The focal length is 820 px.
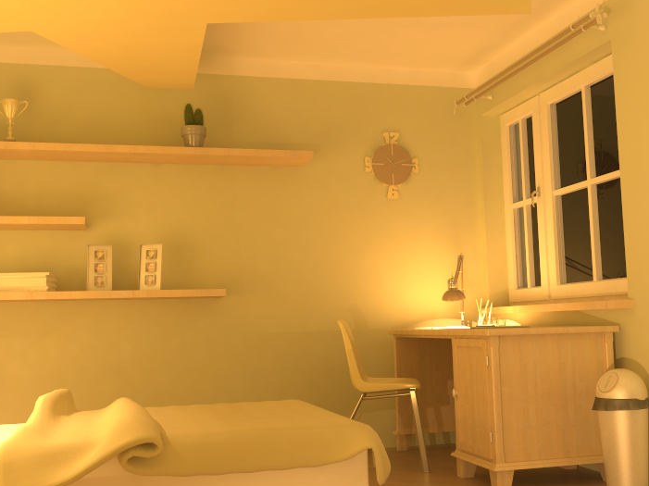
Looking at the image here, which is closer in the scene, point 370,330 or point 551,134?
point 551,134

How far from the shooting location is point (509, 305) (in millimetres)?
5285

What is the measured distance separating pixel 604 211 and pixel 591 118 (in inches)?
20.5

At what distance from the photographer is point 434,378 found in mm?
4991

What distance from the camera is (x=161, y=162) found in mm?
4845

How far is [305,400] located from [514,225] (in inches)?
67.9

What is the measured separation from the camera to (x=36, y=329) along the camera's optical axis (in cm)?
462

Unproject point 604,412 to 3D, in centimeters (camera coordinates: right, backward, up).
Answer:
(120, -351, -73)

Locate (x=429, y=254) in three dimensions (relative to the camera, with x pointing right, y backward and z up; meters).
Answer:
(0.67, -5.24, -0.07)

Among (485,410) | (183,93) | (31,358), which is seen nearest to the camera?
(485,410)

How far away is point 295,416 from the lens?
3.08 meters

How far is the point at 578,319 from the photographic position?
4.24 meters

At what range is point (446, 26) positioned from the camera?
4562mm

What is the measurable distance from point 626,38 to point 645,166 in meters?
0.63

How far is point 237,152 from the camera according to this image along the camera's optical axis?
185 inches

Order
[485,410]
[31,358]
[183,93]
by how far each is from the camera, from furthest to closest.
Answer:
[183,93] > [31,358] > [485,410]

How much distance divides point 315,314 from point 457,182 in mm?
1286

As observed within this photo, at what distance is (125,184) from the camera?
4819 millimetres

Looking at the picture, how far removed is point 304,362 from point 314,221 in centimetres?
86

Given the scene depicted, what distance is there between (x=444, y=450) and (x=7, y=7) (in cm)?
333

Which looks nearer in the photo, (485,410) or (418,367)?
(485,410)

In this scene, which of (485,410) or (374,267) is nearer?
(485,410)

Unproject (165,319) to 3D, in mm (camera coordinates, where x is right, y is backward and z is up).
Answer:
(-924, -4798, -446)
